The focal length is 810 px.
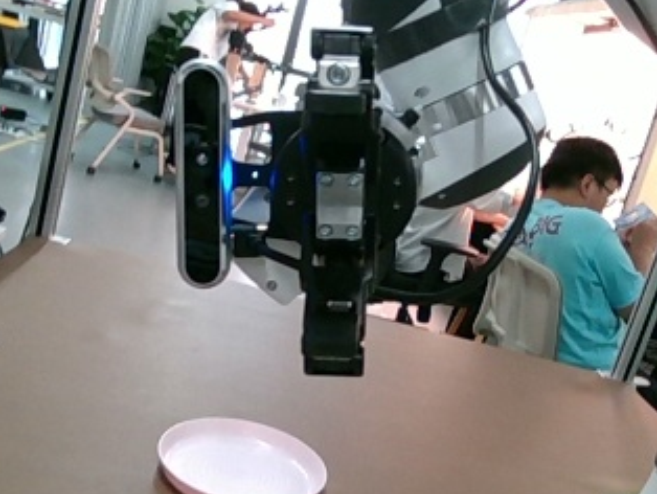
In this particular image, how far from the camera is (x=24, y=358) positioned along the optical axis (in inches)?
40.29

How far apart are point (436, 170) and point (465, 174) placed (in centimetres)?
1.8

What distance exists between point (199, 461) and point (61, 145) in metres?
0.786

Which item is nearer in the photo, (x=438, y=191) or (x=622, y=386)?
(x=438, y=191)

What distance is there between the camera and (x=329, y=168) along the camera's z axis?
1.212ft

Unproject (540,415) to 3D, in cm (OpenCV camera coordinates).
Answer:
(35.1, 27.9, 130.6)

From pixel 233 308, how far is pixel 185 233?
102.1cm

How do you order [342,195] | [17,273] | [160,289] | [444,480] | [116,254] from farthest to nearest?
[116,254]
[160,289]
[17,273]
[444,480]
[342,195]

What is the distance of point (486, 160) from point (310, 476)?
51.6cm

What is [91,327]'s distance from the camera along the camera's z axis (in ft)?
3.852

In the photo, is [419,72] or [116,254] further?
[116,254]

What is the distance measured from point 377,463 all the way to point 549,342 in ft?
4.677

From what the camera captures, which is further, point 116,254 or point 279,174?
point 116,254

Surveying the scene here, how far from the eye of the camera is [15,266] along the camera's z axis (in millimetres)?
1339

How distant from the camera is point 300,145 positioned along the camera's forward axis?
37.3 centimetres

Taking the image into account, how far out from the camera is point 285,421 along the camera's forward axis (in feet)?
3.419

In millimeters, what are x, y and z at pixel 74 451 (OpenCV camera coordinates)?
(-260, 210, 846)

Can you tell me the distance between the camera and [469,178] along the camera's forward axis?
0.485 meters

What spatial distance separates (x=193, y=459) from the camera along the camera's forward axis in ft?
2.834

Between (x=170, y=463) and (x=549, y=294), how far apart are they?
165.2 cm

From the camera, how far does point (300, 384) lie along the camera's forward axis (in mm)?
1172

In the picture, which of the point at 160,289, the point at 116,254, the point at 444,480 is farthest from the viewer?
the point at 116,254

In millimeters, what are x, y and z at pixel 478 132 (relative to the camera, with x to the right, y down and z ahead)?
(91, -69, 488)
